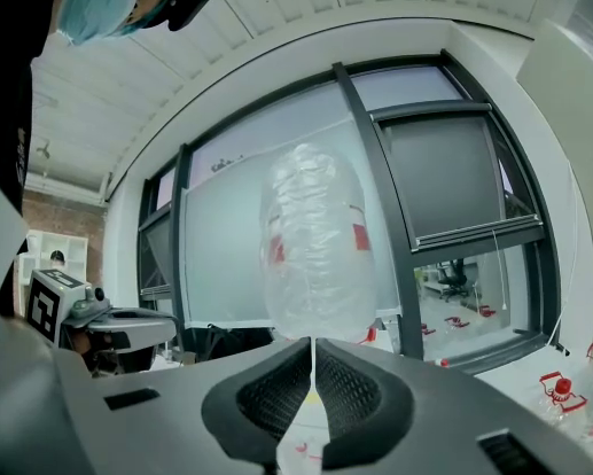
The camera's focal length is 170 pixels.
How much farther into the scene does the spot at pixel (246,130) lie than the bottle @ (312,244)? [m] 1.19
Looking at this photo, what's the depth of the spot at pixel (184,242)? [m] 1.59
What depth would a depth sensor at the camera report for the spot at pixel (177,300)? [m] 1.42
